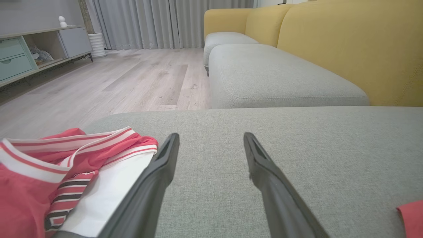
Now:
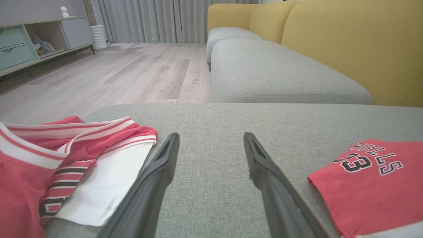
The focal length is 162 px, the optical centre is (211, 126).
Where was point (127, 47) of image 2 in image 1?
[125, 54]
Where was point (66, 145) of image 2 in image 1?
[69, 158]
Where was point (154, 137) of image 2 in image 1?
[154, 146]
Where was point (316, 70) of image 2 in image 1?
[312, 72]
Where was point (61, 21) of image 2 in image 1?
[59, 31]
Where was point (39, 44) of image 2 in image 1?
[37, 54]
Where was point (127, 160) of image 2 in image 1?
[129, 170]
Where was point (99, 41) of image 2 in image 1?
[97, 49]
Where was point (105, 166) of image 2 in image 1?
[107, 177]
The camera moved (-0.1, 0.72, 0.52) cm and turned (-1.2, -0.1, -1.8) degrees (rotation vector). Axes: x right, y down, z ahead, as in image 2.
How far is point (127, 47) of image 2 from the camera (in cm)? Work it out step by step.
Same point in image 1: (125, 54)
Lens distortion: small
Corrected for the turn = (125, 54) rotated by (1.2, 0.1, 1.8) degrees = (127, 47)
Disparity in x = 127 - 127 = 0 px, too small to triangulate
Depth ≈ 282.8 cm
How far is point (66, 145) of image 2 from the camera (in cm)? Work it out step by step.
Same point in image 1: (69, 158)
Lens distortion: too large to triangulate
Depth ≈ 18.9 cm
